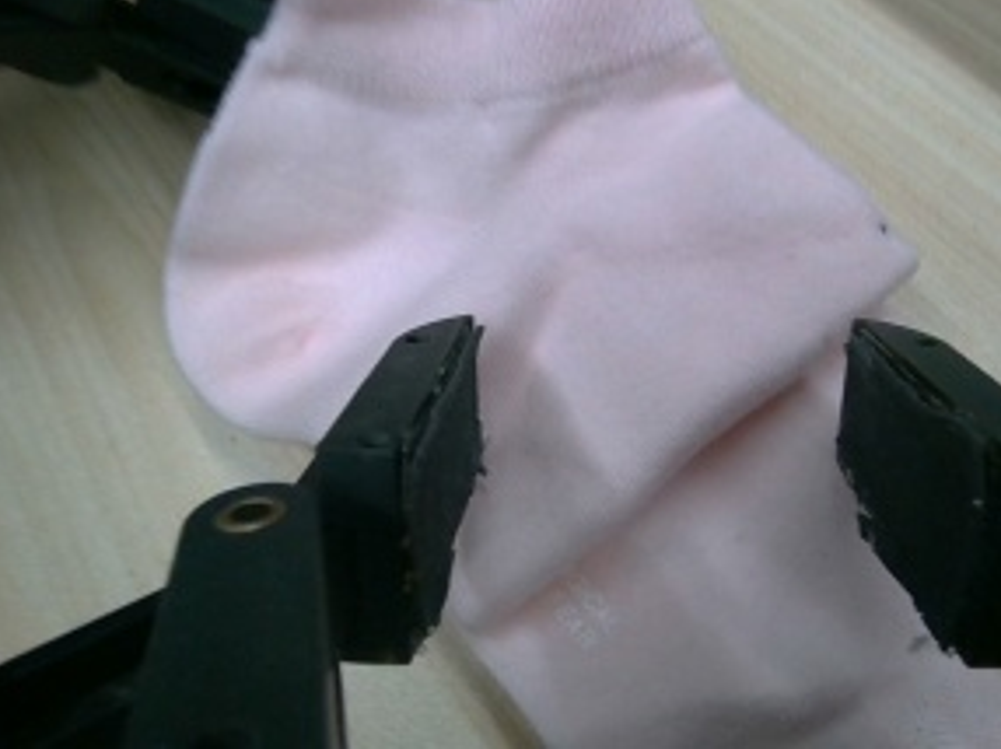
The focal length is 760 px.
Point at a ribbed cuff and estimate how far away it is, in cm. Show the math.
Location: (376, 33)
Endpoints: (266, 32), (696, 10)
Size in the image = √((696 − 266)² + (32 − 10)²) = 431 px
Actual size ≈ 6.4 cm
Depth = focal length × actual size ÷ size in the image = 760 × 6.4 ÷ 431 = 11.3 cm
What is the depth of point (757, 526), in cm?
11.2
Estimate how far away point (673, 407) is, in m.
0.096
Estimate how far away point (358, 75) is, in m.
0.107
